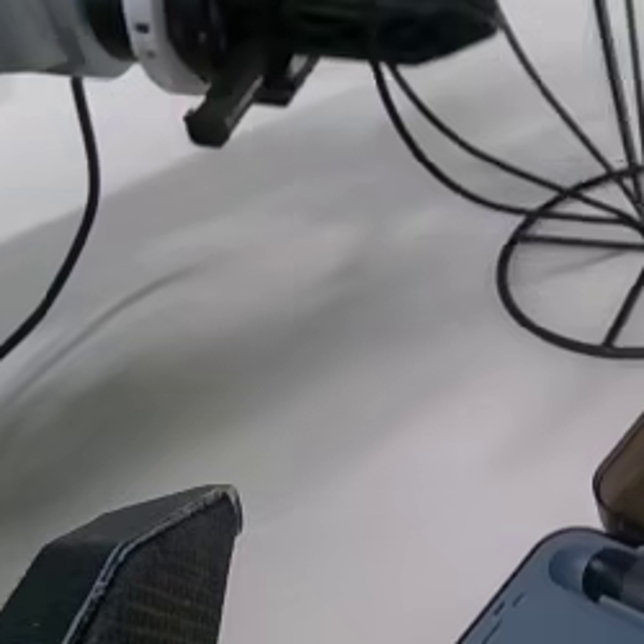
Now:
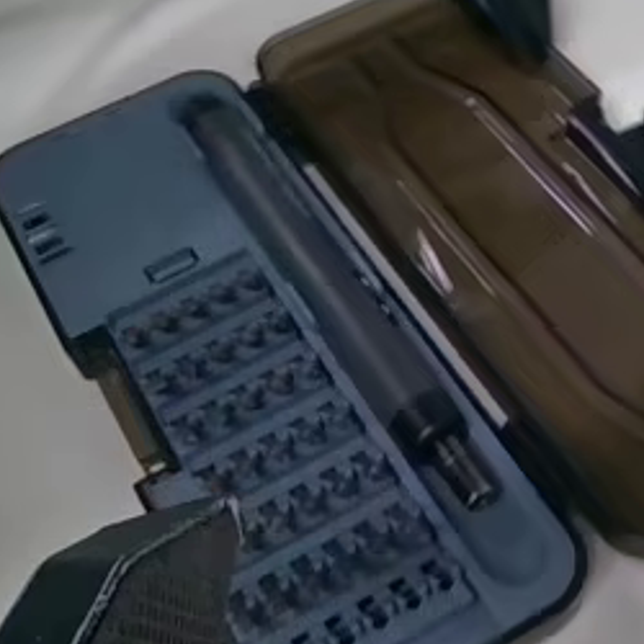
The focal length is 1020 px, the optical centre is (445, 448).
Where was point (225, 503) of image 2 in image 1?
on the gripper
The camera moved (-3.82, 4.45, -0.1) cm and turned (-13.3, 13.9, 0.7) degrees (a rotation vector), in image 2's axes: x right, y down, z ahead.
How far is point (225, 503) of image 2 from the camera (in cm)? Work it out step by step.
In image 1: it moves with the camera, so can't triangulate
Depth by eye ≈ 10.0 cm
